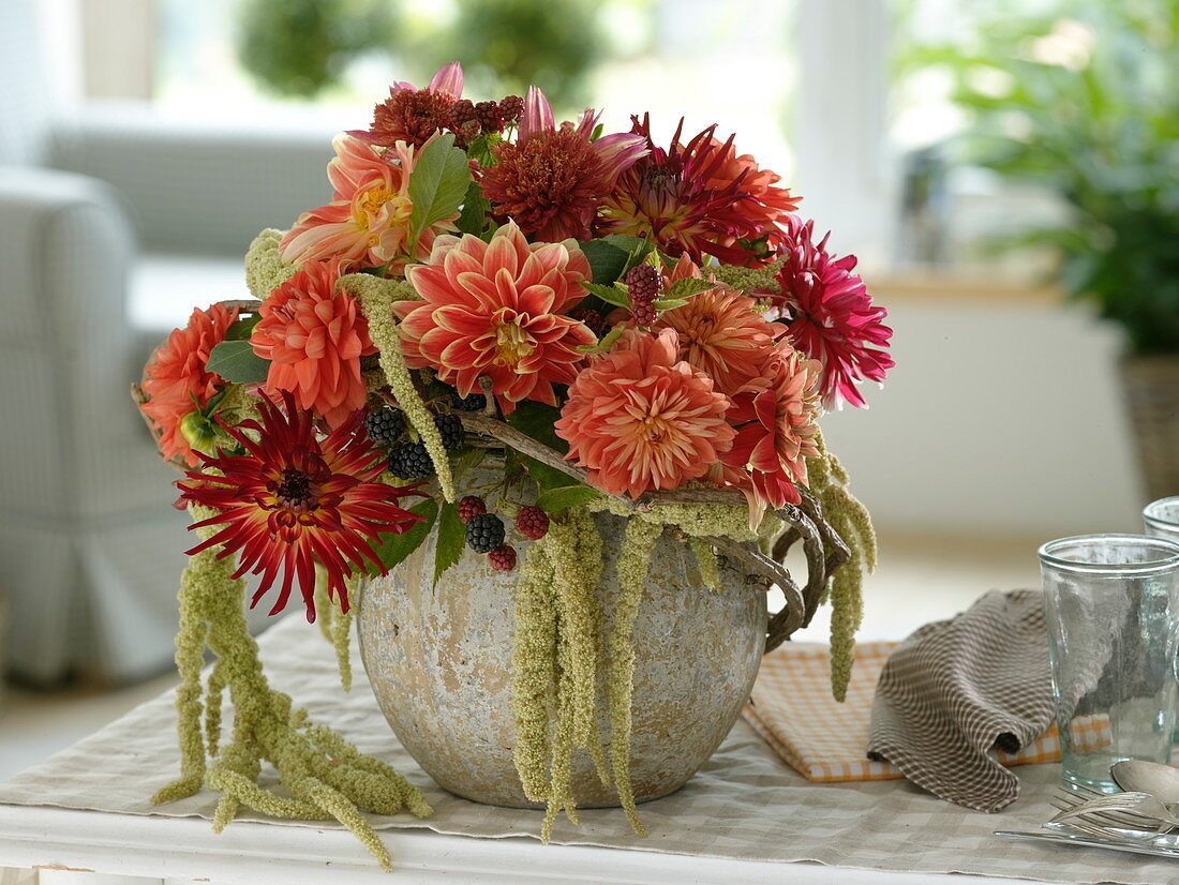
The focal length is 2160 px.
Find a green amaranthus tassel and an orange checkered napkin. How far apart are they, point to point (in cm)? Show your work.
Green amaranthus tassel: at (266, 722), depth ≈ 126.8 cm
Orange checkered napkin: at (847, 723), depth ≈ 136.8 cm
Difference in the image plane ≈ 35.3 cm
Depth difference = 136.8 - 126.8 = 10.0 cm
Distance = √(difference in the image plane² + depth difference²) = √(35.3² + 10.0²) = 36.7 cm
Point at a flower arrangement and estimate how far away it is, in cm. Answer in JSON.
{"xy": [522, 381], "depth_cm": 110.3}
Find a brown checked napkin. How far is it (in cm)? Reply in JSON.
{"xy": [967, 699], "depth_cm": 131.3}
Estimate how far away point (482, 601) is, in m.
1.162
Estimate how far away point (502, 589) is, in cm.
115.8
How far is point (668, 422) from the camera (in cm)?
106.5
